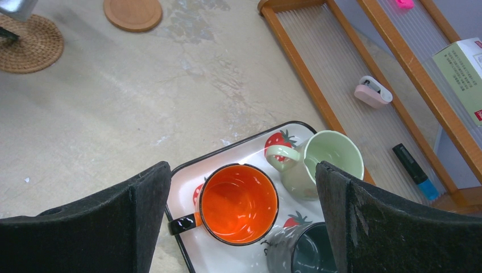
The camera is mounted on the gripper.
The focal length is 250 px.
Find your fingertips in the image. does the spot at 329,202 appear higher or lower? lower
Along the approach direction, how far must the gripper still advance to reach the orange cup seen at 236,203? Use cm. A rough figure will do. 6 cm
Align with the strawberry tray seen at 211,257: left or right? left
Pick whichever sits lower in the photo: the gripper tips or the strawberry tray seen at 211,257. the strawberry tray seen at 211,257
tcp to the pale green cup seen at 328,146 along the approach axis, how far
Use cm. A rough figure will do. 13 cm
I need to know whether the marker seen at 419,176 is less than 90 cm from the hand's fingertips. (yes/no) yes
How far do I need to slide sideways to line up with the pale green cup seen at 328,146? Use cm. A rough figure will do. 12 cm right
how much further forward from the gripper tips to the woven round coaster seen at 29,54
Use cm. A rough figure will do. 22 cm
